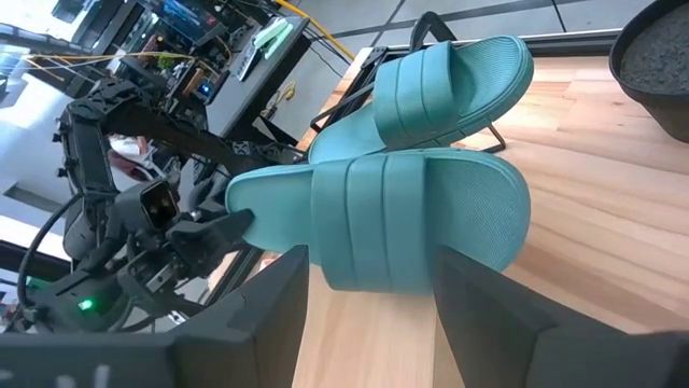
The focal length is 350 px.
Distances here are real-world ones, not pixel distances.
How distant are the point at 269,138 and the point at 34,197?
5.42 m

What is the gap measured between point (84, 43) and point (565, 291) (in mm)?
5620

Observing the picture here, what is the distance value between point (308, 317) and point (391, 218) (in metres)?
0.21

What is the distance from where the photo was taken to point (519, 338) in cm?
6.3

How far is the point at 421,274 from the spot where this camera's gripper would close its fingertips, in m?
0.10

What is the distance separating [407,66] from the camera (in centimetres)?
33.8

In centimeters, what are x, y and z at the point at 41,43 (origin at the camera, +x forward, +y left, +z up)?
(420.0, 363.6, 185.6)

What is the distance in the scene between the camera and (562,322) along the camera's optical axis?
61 millimetres

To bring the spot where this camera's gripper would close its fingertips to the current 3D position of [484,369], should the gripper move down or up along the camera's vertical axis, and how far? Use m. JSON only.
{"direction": "down", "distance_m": 0.019}

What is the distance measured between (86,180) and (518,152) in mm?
532

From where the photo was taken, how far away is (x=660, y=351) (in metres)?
0.04

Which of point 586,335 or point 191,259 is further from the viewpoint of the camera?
point 191,259

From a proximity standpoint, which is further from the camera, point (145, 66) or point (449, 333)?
point (145, 66)

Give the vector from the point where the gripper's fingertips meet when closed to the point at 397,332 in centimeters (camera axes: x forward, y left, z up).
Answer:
(16.5, -3.3, -8.8)

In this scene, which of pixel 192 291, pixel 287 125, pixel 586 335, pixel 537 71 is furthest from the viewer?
pixel 287 125

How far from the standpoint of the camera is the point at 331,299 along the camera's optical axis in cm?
34.8

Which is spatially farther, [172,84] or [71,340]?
[172,84]

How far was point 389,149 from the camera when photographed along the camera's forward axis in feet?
1.11

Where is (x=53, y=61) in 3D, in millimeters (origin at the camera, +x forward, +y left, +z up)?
(4295, 3576, 1673)

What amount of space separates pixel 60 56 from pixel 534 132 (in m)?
5.64

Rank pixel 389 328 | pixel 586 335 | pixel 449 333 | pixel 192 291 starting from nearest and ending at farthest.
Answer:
1. pixel 586 335
2. pixel 449 333
3. pixel 389 328
4. pixel 192 291

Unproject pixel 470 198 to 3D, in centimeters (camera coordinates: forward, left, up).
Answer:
(19.5, -7.2, -0.1)

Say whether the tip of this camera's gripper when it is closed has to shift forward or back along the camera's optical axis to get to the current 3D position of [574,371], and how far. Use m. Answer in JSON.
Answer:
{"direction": "back", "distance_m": 0.058}

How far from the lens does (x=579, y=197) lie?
14.44 inches

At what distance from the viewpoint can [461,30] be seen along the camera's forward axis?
7.526 feet

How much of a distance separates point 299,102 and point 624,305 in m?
3.17

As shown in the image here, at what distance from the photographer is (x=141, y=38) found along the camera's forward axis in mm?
4415
